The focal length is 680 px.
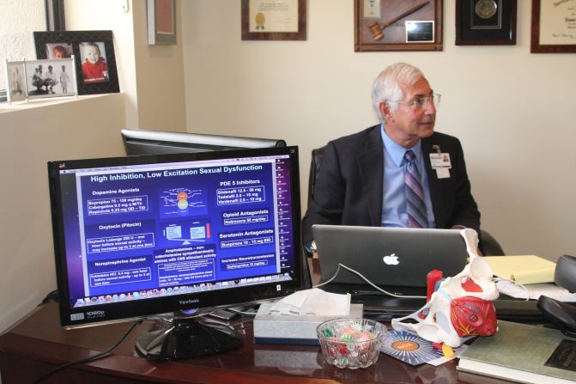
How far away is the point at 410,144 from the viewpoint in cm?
261

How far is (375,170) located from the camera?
255 cm

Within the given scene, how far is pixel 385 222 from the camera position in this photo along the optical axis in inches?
100

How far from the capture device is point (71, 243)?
4.78 ft

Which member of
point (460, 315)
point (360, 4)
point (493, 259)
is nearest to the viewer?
point (460, 315)

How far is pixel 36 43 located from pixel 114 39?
0.33 metres

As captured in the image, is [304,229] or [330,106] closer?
[304,229]

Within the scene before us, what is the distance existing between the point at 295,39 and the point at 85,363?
7.69 ft

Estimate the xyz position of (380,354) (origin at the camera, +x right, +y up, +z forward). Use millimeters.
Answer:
(200, -350, 1477)

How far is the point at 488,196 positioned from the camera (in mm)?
3506

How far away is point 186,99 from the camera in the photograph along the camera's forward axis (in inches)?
141

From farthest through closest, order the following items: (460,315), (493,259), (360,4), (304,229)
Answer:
(360,4) → (304,229) → (493,259) → (460,315)

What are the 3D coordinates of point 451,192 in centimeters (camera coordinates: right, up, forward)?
(63, 0, 264)

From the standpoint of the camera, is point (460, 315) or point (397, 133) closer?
point (460, 315)

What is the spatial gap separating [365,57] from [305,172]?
0.67 metres

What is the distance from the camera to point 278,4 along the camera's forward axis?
3.44 metres

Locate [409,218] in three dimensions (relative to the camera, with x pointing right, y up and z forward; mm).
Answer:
(446, -98, 2520)

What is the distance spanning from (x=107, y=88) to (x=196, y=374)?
1.65 meters

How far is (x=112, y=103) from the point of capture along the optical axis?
2686mm

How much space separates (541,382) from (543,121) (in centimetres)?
238

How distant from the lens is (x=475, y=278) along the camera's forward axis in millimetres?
1503

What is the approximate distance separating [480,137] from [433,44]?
1.73 feet

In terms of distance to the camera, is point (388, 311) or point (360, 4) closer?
point (388, 311)
